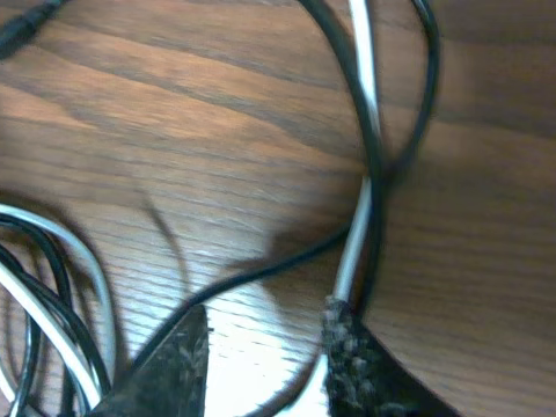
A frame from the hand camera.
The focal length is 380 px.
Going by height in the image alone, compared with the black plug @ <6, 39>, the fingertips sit lower.
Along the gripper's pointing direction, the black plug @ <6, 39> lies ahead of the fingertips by 0.09 metres.
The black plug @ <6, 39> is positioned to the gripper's left.
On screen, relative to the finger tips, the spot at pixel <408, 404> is lower.
